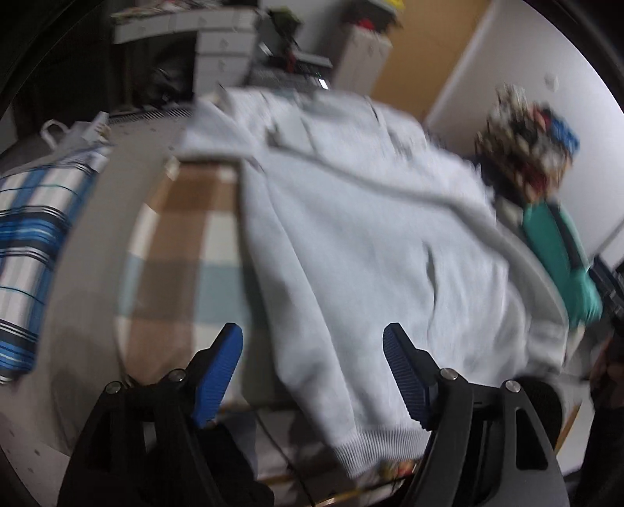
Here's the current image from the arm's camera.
Estimate the distance from the camera to the surface at <227, 372>.
=> 8.6 centimeters
From the camera, how far is the surface at <184, 96>?
=> 109.5 centimeters
What's the depth to the surface at <116, 304>?
=> 14.6 centimeters
In this picture, how far from the camera is the surface at <245, 240>?
=> 22.6 centimeters
Depth-wise, the surface at <242, 374> or the surface at <502, 239>: which comes first?
=> the surface at <242, 374>
distance from camera to the surface at <427, 239>?
=> 29.5 centimeters
Quick check: how far is the surface at <427, 239> from the surface at <502, 239>?
=> 17.4 centimeters
